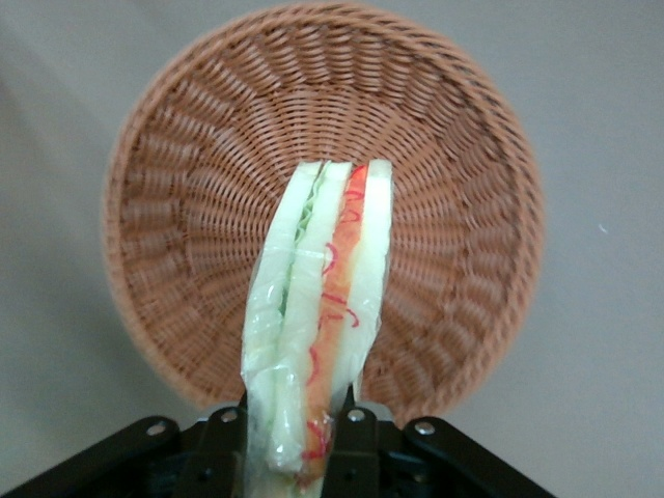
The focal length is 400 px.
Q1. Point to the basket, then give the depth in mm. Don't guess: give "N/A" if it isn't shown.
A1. [198, 208], 312 millimetres

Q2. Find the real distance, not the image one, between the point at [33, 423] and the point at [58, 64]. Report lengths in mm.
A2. They're about 309 millimetres apart.

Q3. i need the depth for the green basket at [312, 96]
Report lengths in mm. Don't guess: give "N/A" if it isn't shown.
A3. N/A

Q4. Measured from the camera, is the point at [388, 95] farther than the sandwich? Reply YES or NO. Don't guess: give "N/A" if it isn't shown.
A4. YES.

